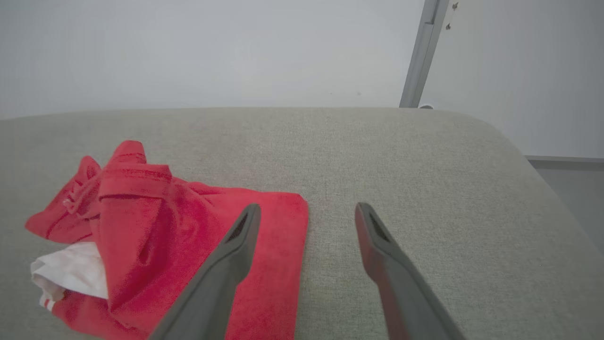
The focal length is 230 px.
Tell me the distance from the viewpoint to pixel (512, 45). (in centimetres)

Roughly 48.4 cm.

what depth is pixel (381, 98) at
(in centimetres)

Approximately 57.5 cm.

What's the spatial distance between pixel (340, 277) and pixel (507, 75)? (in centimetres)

I'd say 64.7 cm.

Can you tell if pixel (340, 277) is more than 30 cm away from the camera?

no

